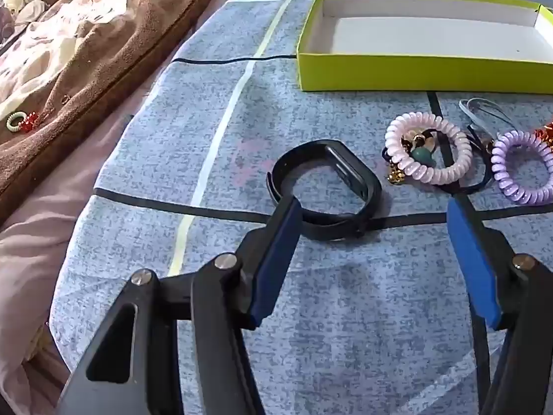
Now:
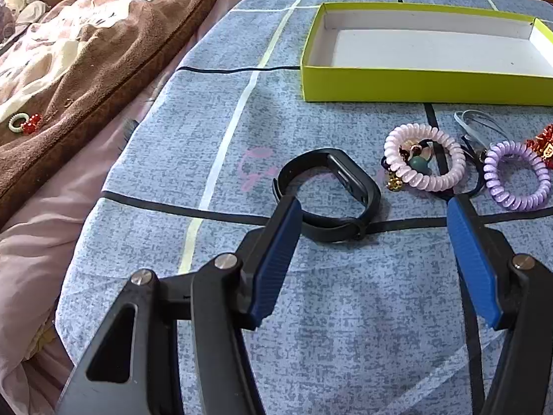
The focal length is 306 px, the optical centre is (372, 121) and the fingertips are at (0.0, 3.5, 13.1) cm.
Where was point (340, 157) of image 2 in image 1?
[339, 148]
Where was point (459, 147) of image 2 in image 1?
[465, 137]
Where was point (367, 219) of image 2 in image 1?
[367, 214]
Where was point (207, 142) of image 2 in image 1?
[200, 134]
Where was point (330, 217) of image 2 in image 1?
[328, 213]
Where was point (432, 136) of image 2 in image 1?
[436, 125]
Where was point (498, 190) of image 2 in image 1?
[507, 183]
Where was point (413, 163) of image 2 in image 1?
[416, 155]
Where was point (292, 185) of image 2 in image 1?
[288, 179]
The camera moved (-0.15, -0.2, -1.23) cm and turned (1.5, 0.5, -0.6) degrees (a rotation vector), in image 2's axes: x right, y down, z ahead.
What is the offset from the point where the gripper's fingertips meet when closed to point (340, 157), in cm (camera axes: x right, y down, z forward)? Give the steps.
Same point in image 1: (339, 148)
Lens distortion: small
Without the rotation = (339, 148) rotated by (-1.5, -0.5, 0.6) degrees = (336, 156)
Disparity in x = 336 - 340 = -4 px, too small to triangulate
Estimated depth ≈ 18.8 cm
Right of the camera = (x - centre x) × depth / focal length = (340 - 372) × 18.8 / 306 = -2.0 cm
Down from the camera = (y - centre y) × depth / focal length = (157 - 121) × 18.8 / 306 = 2.2 cm
Offset = (right, down, depth) - fingertips = (-2.0, 2.2, 18.8) - (0.0, 3.5, 13.1) = (-2.0, -1.3, 5.7) cm
Would closing now pinch that exact spot? no
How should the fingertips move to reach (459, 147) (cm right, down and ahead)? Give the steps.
Same point in image 1: (465, 137)
Lens distortion: small
Without the rotation = (465, 137) rotated by (-1.5, -0.5, 0.6) degrees = (462, 146)
Disparity in x = 462 - 459 = 3 px, too small to triangulate
Estimated depth ≈ 20.2 cm
Right of the camera ≈ 5.9 cm
Down from the camera ≈ 1.7 cm
Offset = (right, down, depth) - fingertips = (5.9, 1.7, 20.2) - (0.0, 3.5, 13.1) = (5.9, -1.8, 7.1) cm
Would closing now pinch that exact spot? no
